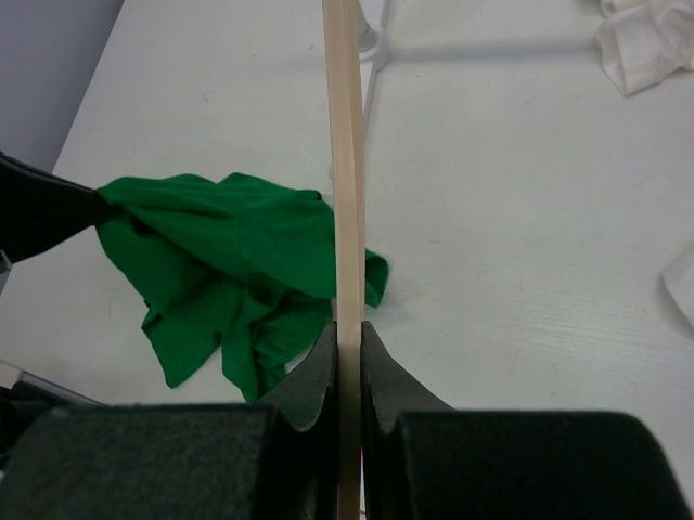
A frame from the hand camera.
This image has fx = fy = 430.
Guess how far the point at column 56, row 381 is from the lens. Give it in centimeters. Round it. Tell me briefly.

The depth is 60 cm.

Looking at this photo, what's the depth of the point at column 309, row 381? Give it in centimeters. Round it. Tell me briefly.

Roughly 9 cm.

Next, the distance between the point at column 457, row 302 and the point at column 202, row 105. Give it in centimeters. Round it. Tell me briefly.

About 50 cm.

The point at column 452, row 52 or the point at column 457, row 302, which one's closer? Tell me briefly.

The point at column 457, row 302 is closer to the camera.

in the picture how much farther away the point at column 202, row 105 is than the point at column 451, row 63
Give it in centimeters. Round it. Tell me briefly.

Estimated 14 cm.

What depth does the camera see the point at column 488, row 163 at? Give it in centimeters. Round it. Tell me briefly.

Around 46 cm.

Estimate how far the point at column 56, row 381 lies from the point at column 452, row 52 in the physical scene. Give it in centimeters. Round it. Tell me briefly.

Best guess: 69 cm.

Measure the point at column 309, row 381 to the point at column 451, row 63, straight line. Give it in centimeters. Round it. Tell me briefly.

Looks like 51 cm.

